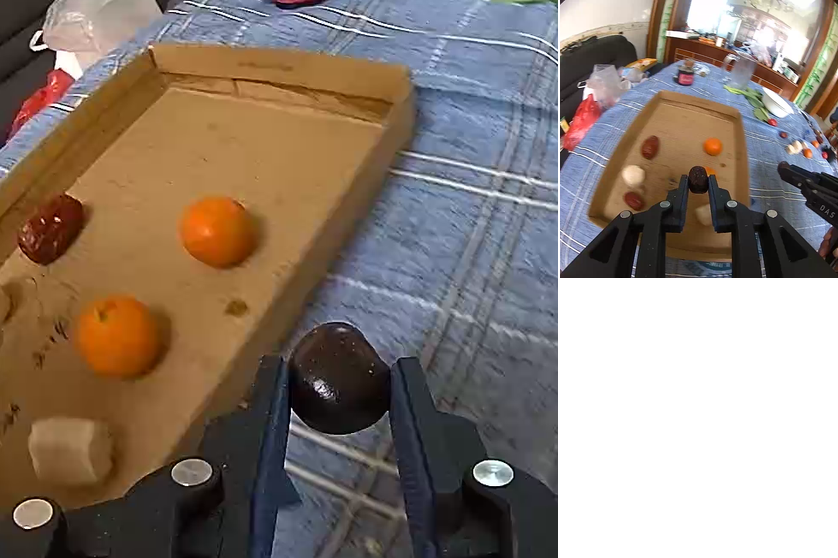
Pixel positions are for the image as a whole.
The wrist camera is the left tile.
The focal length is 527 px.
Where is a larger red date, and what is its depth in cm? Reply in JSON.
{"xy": [51, 227], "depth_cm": 26.6}
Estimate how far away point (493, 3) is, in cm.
36.6
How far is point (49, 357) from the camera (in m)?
0.228
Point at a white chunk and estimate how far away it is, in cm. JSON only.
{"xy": [71, 449], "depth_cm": 17.1}
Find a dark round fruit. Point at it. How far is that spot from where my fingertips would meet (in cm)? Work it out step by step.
Where the fingertips would meet: at (336, 379), depth ≈ 12.9 cm
Dark round fruit: at (339, 390), depth ≈ 11.6 cm
Forward = object depth - fingertip depth = 11.6 - 12.9 = -1.3 cm
Right of the fingertips ≈ 0.1 cm
Down from the fingertips ≈ -0.1 cm
Total distance = √(forward² + right² + down²) = √((-1.3)² + 0.1² + (-0.1)²) = 1.3 cm
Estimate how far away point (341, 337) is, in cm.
12.6
